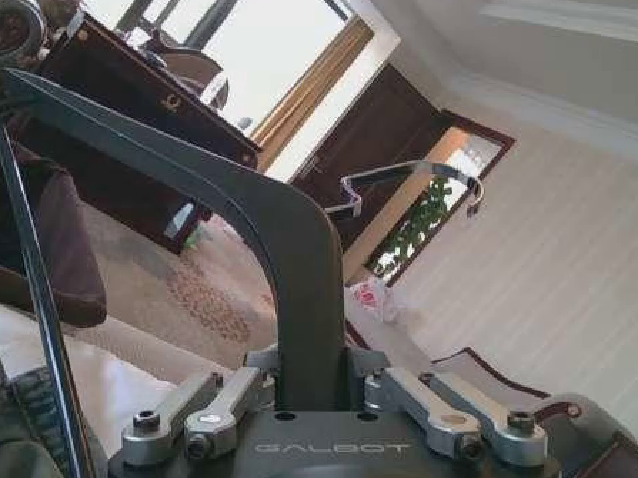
I want to know how far pixel (139, 287) is from the camera. No need to be exact. Reply in plain English. -> The depth of pixel (139, 287) is 2.5 metres.
What's the depth of pixel (210, 340) in this frame? No need to be exact. Reply in plain English. -> The camera depth at pixel (210, 340) is 2.6 metres.
how about pixel (565, 344), is it farther than 1 metre from the camera -> Yep
distance camera pixel (189, 231)
No need to be exact. Reply in plain English. -> Relative to the camera, pixel (189, 231) sits at a depth of 3.3 metres.
dist pixel (500, 163) to pixel (565, 344)? No need to be exact. Reply in plain English. -> In the real scene, pixel (500, 163) and pixel (565, 344) are separated by 1.6 metres, point to point.
I need to know: is pixel (637, 418) nearer the camera than pixel (500, 163) is? -> Yep
distance camera pixel (410, 310)
No need to be exact. Reply in plain English. -> Measured from the camera, pixel (410, 310) is 4.3 metres away.
Find the distance between pixel (410, 310) and pixel (637, 418). No need to be exact. Reply in plain English. -> As the crow flies, pixel (410, 310) to pixel (637, 418) is 1.7 metres.
